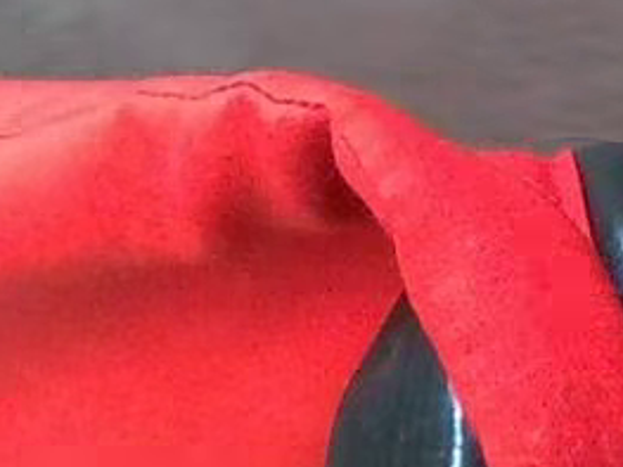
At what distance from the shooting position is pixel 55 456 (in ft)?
0.482

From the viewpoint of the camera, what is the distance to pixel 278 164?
0.079m

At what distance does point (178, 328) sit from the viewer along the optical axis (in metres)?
0.110

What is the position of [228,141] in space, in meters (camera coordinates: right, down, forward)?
(-0.007, -0.008, 0.083)

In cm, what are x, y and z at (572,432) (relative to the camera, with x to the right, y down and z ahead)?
(1.5, 1.2, 5.6)

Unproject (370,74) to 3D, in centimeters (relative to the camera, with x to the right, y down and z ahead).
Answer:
(1.8, -4.8, 29.0)

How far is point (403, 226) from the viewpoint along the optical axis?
0.067m

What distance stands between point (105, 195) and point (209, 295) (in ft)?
0.047

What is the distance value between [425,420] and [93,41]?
0.322m

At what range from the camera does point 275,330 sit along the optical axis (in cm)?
10.3

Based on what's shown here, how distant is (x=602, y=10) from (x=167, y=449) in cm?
17.4

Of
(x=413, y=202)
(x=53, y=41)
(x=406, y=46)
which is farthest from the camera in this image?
(x=53, y=41)

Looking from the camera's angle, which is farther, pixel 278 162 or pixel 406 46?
pixel 406 46

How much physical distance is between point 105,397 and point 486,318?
0.264ft

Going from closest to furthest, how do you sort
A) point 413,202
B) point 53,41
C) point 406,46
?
point 413,202 → point 406,46 → point 53,41

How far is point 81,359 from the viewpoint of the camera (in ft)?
0.413

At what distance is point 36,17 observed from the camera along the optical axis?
1.248 feet

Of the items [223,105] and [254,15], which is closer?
[223,105]

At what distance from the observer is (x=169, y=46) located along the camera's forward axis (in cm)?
33.7

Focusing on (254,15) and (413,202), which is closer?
(413,202)

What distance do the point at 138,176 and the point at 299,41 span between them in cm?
21.8

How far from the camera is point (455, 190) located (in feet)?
0.223
